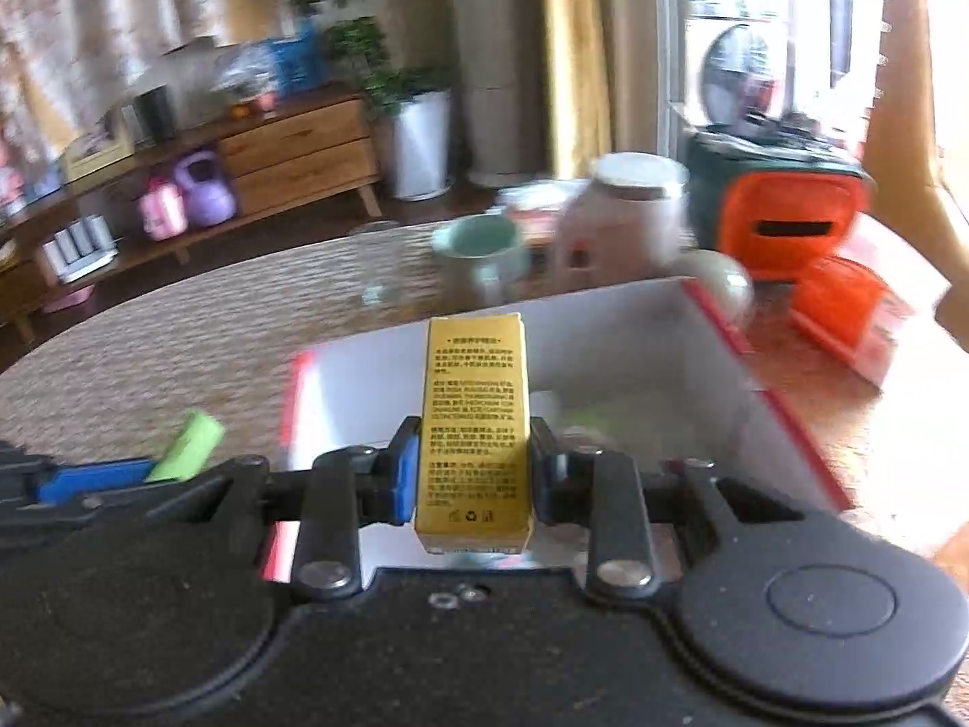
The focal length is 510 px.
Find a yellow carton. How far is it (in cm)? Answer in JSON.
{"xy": [475, 424], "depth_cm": 12.7}
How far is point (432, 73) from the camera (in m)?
1.68
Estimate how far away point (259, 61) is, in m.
1.51
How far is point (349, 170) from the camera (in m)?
1.67
